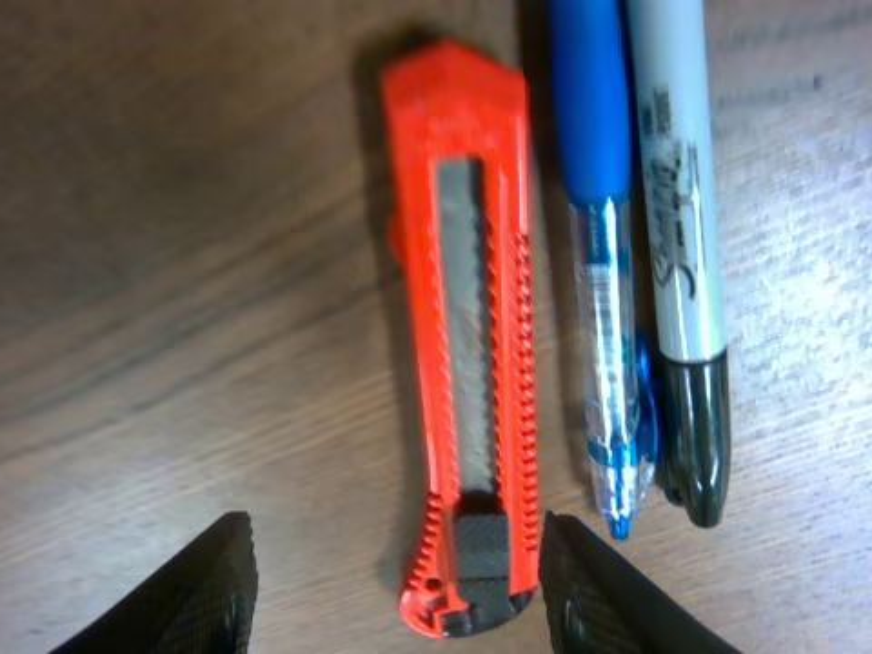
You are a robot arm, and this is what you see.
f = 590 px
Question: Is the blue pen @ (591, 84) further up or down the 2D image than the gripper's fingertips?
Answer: up

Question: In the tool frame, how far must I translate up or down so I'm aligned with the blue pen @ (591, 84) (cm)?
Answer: up 6.7

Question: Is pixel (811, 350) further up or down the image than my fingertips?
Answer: up

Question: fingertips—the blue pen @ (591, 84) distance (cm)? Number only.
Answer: 8.1

